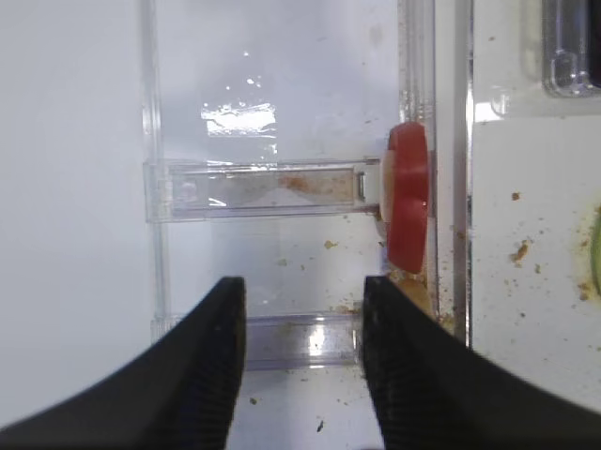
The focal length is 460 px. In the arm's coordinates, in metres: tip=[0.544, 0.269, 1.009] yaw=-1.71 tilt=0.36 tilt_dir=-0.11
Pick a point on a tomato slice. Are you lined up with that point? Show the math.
Tomato slice: pixel (408, 142)
Spot straight below the gripper: (304, 241)
Error right in the image: about 0.053 m
Error up in the image: about 0.057 m
Image right, in the arm's axes = (cos(yaw), sin(yaw)) = (cos(-1.71), sin(-1.71)) = (-0.139, -0.990)
Image up, in the arm's axes = (-sin(yaw), cos(yaw)) = (0.990, -0.139)
Move = error right * image right + error up * image up = 0.053 * (-0.139, -0.990) + 0.057 * (0.990, -0.139) = (0.049, -0.060) m
New position = tip + move = (0.544, 0.269) + (0.049, -0.060) = (0.593, 0.209) m
Length of the move = sqrt(0.049^2 + (-0.060)^2) = 0.077 m
Lined up (within 0.02 m)? 0.077 >= 0.02, so no
